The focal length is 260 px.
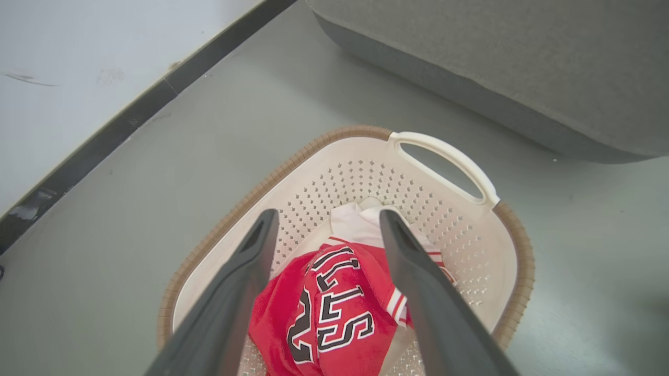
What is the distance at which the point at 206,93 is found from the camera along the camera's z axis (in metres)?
0.566

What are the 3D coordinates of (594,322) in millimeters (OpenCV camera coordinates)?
(364, 173, 333)

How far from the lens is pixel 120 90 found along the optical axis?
48.0 centimetres

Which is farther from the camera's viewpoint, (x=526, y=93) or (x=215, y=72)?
(x=215, y=72)

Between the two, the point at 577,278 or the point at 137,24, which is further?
the point at 137,24

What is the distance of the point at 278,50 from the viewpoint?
0.596 metres

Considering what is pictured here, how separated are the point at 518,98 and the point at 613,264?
0.975 feet

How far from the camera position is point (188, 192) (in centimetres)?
47.4

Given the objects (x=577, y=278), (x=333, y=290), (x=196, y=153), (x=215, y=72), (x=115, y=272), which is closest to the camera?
(x=333, y=290)

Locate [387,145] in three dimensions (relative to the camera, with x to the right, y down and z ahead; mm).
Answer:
(58, -59, 275)

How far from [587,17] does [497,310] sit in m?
0.275

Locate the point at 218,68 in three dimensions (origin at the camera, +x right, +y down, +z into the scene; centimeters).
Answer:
(-27.7, -31.5, 59.3)

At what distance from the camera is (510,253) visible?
0.723 ft

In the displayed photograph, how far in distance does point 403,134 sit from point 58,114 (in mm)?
595

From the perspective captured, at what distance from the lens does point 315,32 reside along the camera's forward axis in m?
0.604

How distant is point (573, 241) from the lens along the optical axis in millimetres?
378

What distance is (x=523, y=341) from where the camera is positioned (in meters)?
0.334

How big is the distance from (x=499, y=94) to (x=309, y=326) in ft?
1.221

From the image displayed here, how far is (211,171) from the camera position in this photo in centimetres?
48.7

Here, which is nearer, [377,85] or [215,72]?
[377,85]

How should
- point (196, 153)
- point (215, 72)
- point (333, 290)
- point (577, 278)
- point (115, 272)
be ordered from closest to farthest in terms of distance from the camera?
point (333, 290), point (577, 278), point (115, 272), point (196, 153), point (215, 72)

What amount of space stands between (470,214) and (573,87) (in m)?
0.182

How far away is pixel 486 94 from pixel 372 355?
36.0cm
